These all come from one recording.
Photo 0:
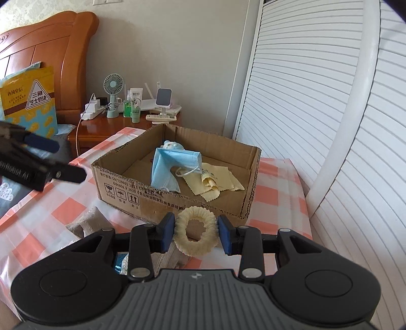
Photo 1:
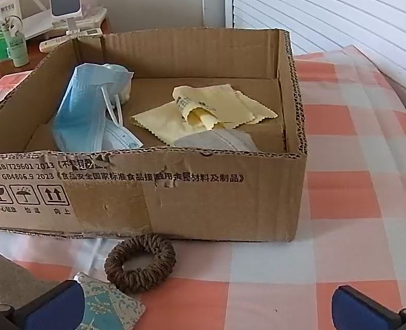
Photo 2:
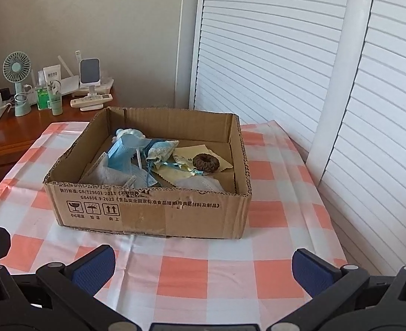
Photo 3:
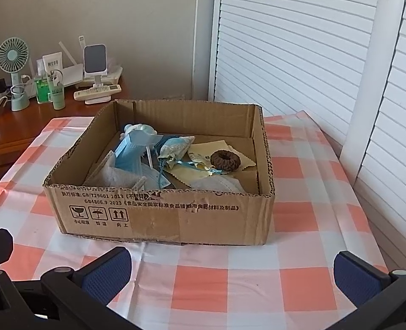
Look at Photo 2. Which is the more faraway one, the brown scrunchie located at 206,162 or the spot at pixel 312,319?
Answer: the brown scrunchie located at 206,162
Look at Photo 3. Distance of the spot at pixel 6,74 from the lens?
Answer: 90.9 centimeters
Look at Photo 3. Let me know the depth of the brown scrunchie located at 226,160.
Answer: 46.4 centimeters
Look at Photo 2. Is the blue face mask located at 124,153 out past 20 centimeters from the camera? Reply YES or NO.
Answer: YES
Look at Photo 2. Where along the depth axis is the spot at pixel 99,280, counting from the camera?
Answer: 10.6 centimeters
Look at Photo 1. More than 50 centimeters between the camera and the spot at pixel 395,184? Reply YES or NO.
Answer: NO
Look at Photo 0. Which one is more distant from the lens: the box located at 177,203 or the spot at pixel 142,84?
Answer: the spot at pixel 142,84
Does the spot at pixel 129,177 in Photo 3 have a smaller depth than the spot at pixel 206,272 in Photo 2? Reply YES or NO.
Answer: NO
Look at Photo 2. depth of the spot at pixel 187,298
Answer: 27.3 centimeters
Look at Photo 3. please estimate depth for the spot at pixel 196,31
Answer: 108.8 centimeters
